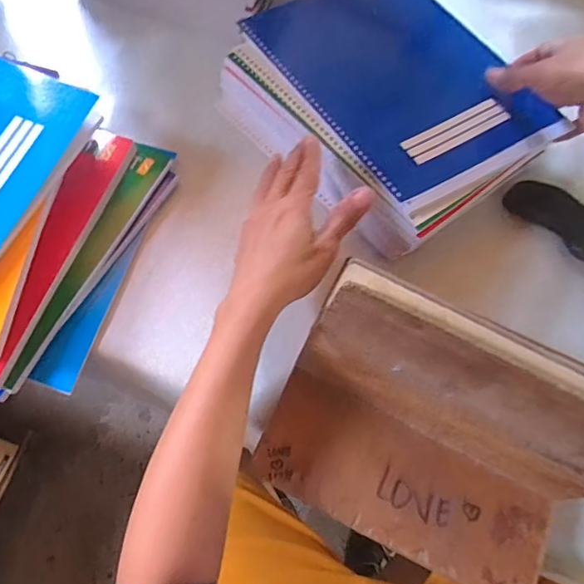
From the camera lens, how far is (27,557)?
37.00 inches

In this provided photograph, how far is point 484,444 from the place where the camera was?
0.348 metres

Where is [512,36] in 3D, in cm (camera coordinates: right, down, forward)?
(22.8, -27.0, 60.0)

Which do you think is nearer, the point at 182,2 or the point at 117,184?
the point at 117,184

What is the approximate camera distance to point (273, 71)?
47.7cm

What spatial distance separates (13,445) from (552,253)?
0.978m

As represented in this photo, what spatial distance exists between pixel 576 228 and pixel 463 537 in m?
0.301

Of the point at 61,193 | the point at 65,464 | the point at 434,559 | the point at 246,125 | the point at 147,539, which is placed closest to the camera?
the point at 147,539

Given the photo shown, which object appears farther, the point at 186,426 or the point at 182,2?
the point at 182,2

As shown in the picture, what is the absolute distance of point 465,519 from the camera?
35.8 centimetres

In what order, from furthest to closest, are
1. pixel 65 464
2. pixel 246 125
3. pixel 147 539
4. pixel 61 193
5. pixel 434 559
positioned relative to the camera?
pixel 65 464
pixel 246 125
pixel 61 193
pixel 434 559
pixel 147 539

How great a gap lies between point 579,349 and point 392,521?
240 mm

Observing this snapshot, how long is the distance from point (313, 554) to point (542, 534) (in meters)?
0.224

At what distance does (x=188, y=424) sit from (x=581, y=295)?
0.371 meters

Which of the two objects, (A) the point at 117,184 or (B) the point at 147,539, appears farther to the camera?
(A) the point at 117,184

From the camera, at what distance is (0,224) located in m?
0.345

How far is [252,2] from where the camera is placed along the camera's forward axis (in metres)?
0.531

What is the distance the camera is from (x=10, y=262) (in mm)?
343

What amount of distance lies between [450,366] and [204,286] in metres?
0.207

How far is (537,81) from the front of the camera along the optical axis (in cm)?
45.4

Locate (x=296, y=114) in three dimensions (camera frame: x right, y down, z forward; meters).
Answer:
(-0.001, -0.158, 0.466)

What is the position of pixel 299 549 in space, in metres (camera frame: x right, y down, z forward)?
(0.005, 0.267, 0.495)

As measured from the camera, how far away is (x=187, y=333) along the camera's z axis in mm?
402
